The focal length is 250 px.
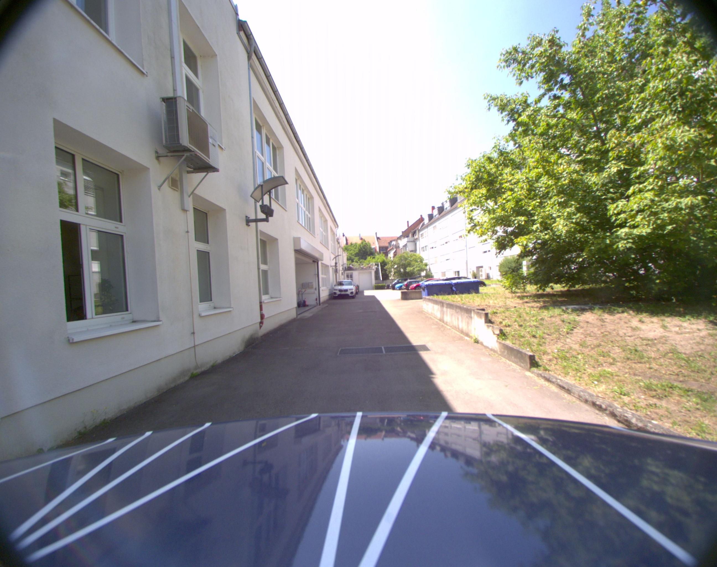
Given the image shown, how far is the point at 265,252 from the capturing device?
948cm

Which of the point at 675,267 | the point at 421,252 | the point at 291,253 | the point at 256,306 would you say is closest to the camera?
the point at 675,267

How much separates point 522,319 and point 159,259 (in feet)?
22.7

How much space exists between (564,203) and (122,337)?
817cm

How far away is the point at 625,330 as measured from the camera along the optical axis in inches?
170

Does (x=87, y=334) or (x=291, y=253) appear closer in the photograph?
(x=87, y=334)

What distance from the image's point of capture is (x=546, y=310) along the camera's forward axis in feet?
19.8

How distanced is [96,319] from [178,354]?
1148mm

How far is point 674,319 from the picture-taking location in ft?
14.5

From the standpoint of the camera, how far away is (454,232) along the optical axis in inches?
1639

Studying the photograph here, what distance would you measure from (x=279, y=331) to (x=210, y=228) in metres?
4.57

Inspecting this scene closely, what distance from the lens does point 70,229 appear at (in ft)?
10.0

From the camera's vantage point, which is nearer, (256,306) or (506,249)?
(256,306)

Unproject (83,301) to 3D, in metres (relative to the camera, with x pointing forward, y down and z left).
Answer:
(3.19, 0.19, 3.50)

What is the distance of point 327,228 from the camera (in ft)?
77.9

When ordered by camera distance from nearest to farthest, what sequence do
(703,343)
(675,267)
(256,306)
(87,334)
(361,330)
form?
(87,334) → (703,343) → (675,267) → (256,306) → (361,330)

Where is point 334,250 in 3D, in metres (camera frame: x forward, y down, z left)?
(30.28, -4.32, 3.06)

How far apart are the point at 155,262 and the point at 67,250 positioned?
2.88ft

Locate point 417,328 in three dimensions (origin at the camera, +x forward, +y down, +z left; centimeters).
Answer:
(832, 140, -191)

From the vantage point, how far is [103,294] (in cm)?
365

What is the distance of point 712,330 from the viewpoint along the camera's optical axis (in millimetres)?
3904

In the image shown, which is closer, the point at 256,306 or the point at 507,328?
the point at 507,328

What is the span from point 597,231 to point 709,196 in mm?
3074
